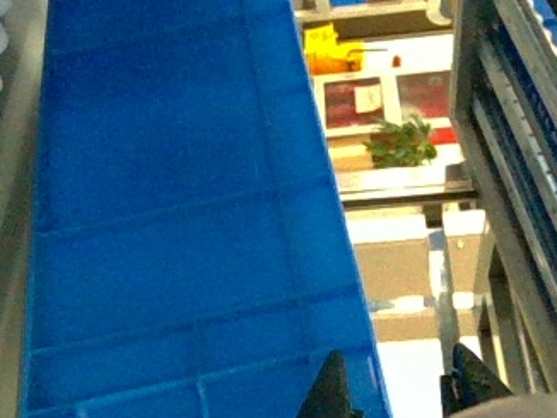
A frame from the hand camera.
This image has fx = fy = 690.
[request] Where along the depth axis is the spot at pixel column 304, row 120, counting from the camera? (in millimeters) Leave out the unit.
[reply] 377
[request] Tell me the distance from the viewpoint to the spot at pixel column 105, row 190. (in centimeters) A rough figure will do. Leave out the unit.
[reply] 37
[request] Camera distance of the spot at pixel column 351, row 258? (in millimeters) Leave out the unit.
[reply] 321
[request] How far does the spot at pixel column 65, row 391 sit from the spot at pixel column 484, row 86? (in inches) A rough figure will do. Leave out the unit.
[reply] 45
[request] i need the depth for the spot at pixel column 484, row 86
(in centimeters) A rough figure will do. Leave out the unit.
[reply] 130
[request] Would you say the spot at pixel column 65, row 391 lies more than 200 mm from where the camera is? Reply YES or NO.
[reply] YES
